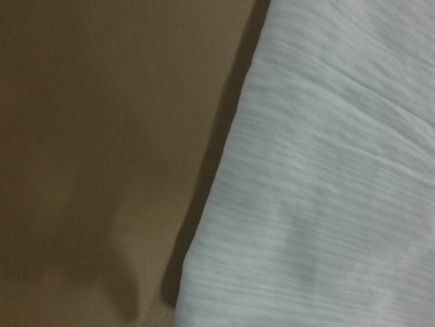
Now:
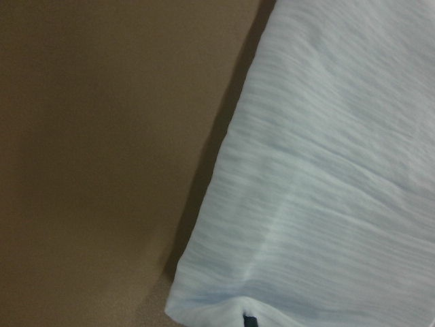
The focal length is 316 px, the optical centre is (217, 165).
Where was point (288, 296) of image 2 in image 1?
[318, 241]
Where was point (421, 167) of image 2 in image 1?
out of view
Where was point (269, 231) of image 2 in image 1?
[298, 170]
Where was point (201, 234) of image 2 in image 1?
[226, 171]
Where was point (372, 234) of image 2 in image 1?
[405, 176]
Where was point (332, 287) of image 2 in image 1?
[364, 232]
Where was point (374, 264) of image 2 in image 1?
[406, 209]
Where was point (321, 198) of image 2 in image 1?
[352, 135]
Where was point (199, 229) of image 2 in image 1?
[224, 166]
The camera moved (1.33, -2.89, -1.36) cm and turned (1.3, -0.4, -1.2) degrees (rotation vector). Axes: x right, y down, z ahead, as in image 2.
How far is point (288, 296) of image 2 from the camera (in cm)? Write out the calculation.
Match in image 1: (318, 241)
Lens distortion: small
Corrected for the turn = (318, 241) rotated by (-1.3, 0.4, 1.2) degrees = (319, 251)
Parallax in y = 251 - 296 = -45 px
Pixels from centre = 251 - 165 = 86 px
Depth = (focal length * move down - pixels from centre * move ahead) / parallax = (316 * (-2.89) - 86 * (-1.36)) / (-45) = (-913.24 - (-116.96)) / (-45) = -796.28 / (-45) = 17.7 cm
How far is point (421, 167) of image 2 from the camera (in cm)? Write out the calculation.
Match in image 1: out of view, so can't triangulate
Depth ≈ 19.7 cm
